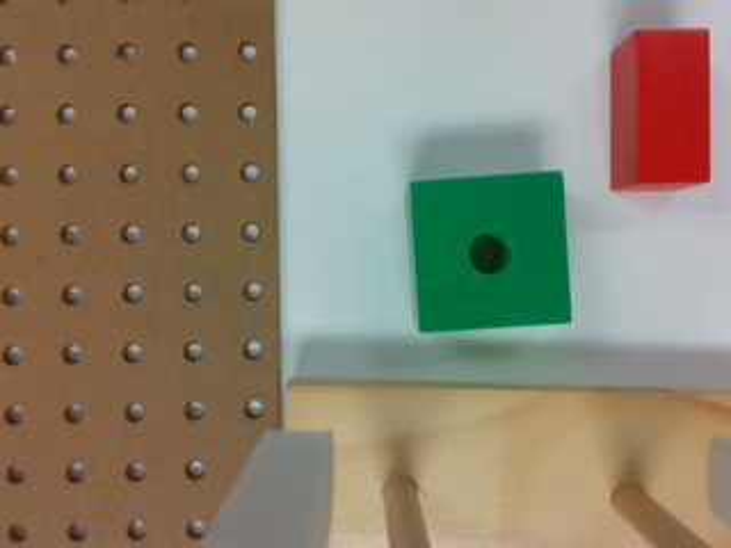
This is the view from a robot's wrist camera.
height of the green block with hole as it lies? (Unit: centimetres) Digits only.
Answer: 2.9
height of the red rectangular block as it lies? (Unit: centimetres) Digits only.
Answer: 2.7
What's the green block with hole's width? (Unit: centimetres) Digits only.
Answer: 6.0
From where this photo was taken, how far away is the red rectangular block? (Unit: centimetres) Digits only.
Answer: 27.5
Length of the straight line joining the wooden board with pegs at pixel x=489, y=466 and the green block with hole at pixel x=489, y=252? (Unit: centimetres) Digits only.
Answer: 8.8
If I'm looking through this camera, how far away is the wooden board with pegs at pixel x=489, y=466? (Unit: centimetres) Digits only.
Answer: 28.7
